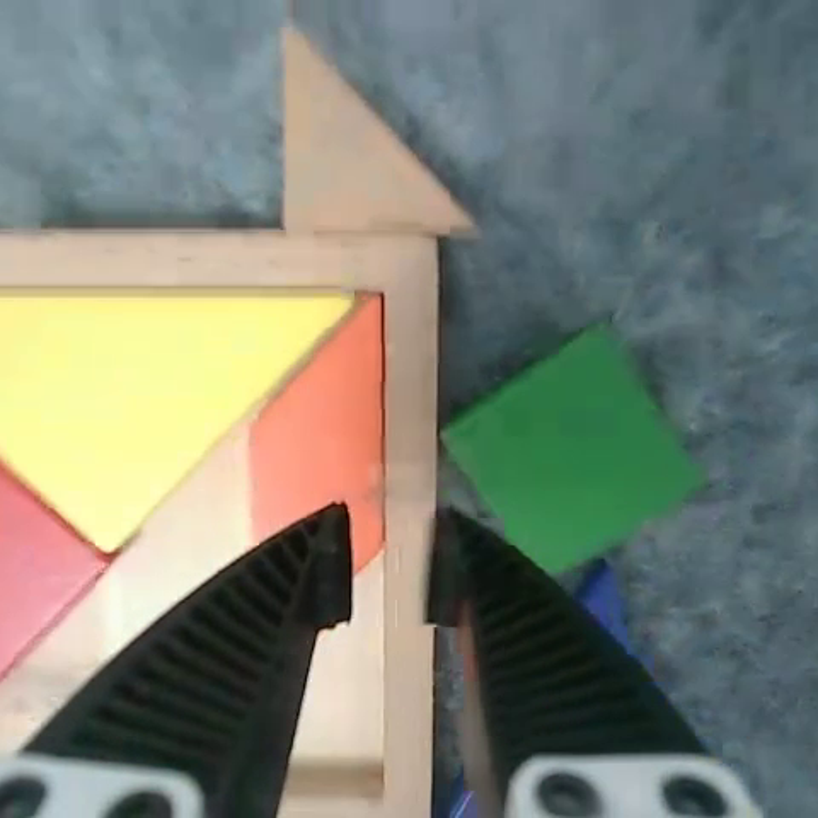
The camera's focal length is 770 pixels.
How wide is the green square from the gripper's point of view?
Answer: 3.7 centimeters
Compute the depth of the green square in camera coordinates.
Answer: 14.3 centimeters
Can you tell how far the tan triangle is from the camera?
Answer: 14.2 centimeters
